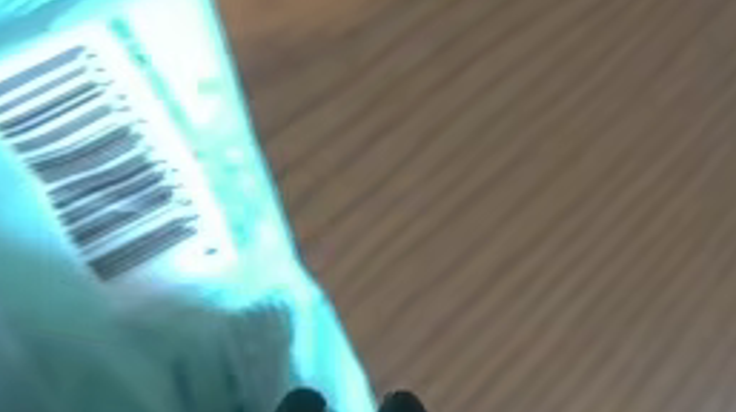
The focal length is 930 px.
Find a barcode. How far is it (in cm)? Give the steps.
Pixel: (64, 110)
Opposite edges: (31, 56), (168, 254)
Size in pixels = sqrt((168 - 31)**2 + (254 - 56)**2) = 241 px
Real size ~ 2.7 cm
Distance from the camera = focal length * real size / size in pixels = 930 * 2.7 / 241 = 10.4 cm
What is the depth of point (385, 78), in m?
0.148
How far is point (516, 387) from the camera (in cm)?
14.2
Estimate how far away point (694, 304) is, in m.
0.169
